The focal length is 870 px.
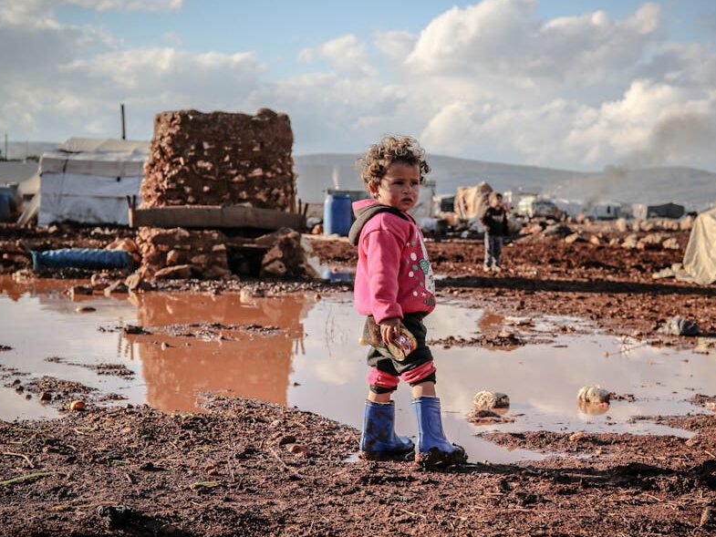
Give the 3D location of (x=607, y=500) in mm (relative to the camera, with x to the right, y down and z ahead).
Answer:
(1031, 960, 3522)

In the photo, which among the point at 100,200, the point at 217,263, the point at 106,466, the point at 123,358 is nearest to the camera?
the point at 106,466

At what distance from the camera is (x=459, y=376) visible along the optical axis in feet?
21.5

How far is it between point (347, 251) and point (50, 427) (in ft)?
58.5

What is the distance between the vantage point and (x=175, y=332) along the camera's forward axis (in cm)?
848

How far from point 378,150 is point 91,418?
2211 mm

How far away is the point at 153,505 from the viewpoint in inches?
134

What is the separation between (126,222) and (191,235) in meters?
20.0

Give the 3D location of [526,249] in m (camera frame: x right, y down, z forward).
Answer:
(4.64, -0.53, 23.56)

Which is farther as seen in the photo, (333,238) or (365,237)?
(333,238)

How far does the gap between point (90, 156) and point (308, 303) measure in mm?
24817

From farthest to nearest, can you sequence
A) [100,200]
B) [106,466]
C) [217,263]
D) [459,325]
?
[100,200] > [217,263] > [459,325] > [106,466]

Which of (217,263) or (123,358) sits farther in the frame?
(217,263)

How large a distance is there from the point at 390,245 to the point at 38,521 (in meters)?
1.95

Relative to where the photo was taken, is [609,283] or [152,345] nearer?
[152,345]

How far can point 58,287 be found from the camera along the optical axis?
12.9m

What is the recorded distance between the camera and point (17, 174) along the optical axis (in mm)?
48205

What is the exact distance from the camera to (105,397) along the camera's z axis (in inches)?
222

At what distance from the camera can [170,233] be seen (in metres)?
14.1

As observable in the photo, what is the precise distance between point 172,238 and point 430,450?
10.7 metres

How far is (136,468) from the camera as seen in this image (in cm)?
394

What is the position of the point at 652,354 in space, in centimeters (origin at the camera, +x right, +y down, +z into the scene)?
(268, 78, 773)

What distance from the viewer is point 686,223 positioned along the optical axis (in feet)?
149
